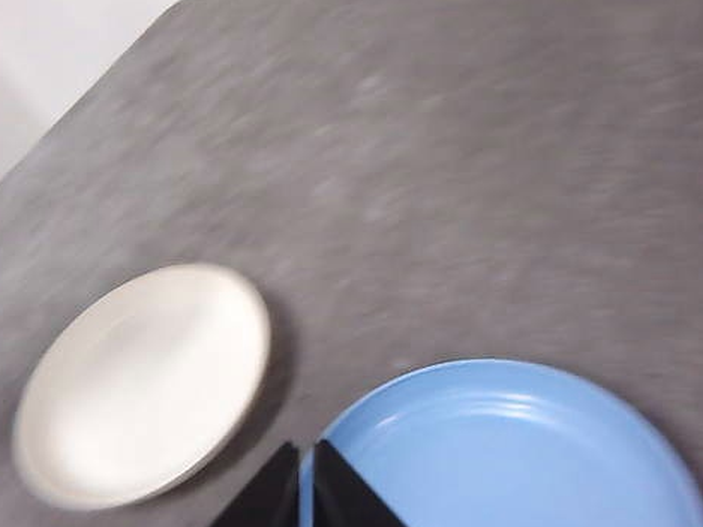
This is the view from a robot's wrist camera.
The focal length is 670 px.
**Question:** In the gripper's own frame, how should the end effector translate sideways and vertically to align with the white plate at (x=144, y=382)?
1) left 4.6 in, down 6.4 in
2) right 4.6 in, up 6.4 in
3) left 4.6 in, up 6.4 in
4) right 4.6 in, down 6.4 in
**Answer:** 1)

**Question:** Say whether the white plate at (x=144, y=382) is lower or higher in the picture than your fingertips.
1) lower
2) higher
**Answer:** 2)

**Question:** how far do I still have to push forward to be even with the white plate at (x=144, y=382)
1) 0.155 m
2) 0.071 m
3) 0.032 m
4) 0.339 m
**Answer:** 4)

